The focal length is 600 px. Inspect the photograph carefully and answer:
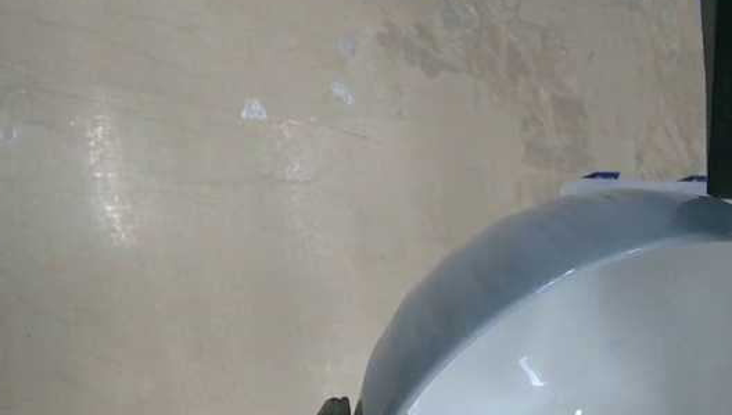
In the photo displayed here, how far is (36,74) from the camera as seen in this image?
1.191 feet

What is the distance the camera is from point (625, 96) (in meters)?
0.58

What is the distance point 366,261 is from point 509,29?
259 millimetres

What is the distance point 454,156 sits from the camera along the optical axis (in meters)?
0.47

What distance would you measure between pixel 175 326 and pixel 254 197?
9.7 cm

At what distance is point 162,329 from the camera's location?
1.148ft

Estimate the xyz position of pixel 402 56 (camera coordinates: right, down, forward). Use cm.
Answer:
(2.9, -11.7, 48.0)

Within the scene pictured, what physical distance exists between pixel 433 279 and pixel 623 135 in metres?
0.51

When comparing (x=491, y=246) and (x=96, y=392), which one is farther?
(x=96, y=392)

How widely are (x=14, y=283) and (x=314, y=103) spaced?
0.726ft

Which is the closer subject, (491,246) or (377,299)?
(491,246)

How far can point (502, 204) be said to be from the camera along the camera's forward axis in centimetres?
48.1

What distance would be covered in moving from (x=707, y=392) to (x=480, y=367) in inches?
2.39

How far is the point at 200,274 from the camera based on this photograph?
368mm

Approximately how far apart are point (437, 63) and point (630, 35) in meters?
0.24

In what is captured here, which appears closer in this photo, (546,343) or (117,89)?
(546,343)

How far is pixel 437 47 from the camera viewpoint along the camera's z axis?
497mm

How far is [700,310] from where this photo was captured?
0.467ft

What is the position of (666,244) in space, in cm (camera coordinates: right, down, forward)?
(5.0, 0.6, 9.9)

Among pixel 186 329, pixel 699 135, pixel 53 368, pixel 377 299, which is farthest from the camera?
pixel 699 135

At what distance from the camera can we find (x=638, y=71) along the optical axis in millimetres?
597

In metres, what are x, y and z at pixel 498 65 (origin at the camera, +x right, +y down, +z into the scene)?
(0.113, -0.119, 0.520)

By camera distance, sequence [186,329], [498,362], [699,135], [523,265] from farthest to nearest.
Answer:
[699,135]
[186,329]
[498,362]
[523,265]
